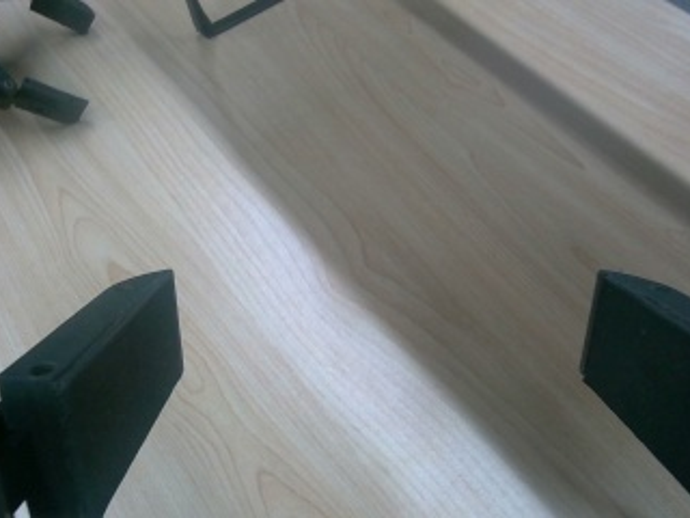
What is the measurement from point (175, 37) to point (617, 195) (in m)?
0.359

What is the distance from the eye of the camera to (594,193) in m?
0.311

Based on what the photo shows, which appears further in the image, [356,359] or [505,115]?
[505,115]

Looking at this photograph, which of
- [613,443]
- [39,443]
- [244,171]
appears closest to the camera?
[39,443]

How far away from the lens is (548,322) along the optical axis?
27.3 centimetres

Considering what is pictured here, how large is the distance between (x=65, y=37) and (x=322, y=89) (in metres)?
0.228

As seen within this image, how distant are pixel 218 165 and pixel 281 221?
6.6 cm

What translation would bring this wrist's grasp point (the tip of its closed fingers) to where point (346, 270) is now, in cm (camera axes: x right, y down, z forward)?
(-0.7, 0.1, 17.7)

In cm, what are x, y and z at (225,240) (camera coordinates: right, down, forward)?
(-7.7, -1.2, 30.0)

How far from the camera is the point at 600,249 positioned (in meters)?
0.293

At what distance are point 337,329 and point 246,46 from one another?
0.251 meters

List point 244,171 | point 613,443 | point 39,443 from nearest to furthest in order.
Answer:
point 39,443 → point 613,443 → point 244,171

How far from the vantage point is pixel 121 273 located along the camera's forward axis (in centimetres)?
29.2

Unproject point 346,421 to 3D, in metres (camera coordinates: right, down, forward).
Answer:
(0.001, 0.087, 0.250)

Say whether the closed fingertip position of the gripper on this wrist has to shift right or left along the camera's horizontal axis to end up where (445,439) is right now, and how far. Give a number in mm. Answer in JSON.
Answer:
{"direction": "right", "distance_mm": 45}

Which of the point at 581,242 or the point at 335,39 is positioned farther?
the point at 335,39

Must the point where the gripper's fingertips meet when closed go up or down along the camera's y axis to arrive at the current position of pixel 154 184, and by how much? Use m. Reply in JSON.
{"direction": "up", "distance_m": 0.058}

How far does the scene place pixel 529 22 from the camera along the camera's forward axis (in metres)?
0.382

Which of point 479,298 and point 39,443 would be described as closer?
point 39,443

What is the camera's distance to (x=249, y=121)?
1.130 ft

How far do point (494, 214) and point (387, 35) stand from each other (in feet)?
0.599

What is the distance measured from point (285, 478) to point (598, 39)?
0.390m

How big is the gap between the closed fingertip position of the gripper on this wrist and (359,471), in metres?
0.162

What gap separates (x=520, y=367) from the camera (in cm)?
26.2

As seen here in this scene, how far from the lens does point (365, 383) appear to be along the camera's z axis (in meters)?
0.259

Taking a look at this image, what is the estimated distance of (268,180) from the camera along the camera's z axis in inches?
12.62

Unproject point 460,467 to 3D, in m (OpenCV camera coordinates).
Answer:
(0.059, 0.106, 0.239)
